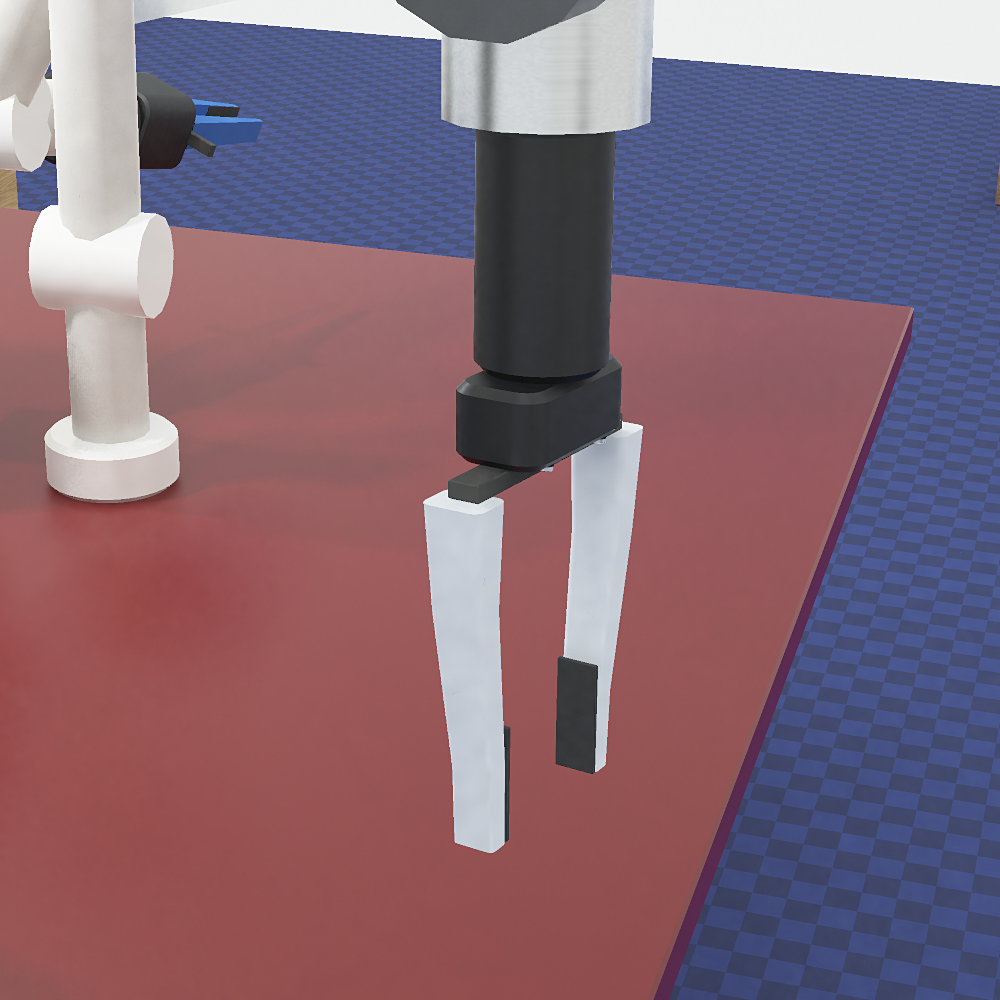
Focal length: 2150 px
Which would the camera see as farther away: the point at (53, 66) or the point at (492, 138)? the point at (53, 66)
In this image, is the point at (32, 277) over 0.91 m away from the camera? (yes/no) yes
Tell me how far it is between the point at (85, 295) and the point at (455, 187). 3.15 m
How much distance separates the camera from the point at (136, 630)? 1.21 m
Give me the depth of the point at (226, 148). 4.68 m
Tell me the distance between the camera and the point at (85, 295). 1.32 m
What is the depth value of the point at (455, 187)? 4.43 m
